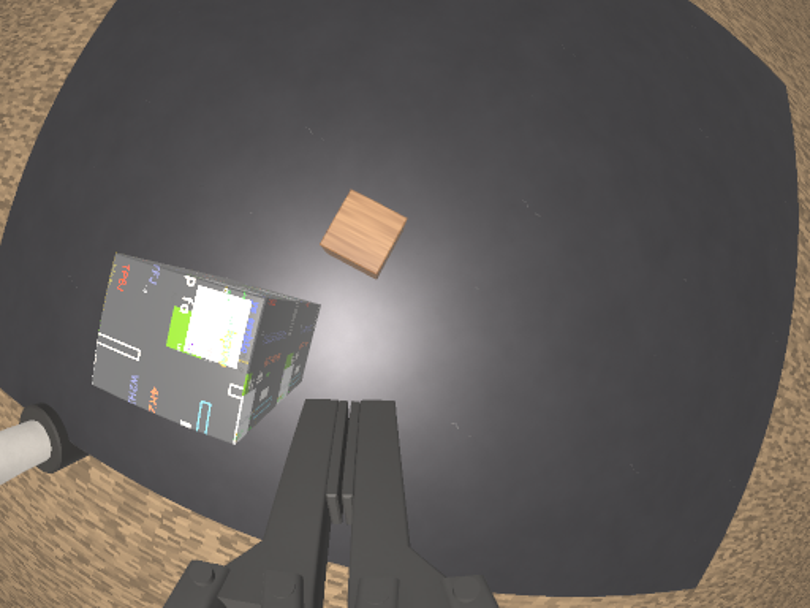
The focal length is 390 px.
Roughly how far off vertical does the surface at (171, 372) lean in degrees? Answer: 90 degrees
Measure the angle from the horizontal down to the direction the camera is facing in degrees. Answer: 86 degrees
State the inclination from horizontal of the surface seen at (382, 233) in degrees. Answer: 0 degrees
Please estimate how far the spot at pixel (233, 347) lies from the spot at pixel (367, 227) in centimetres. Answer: 16.8 centimeters
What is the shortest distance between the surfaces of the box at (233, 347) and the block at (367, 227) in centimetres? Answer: 4.5 centimeters
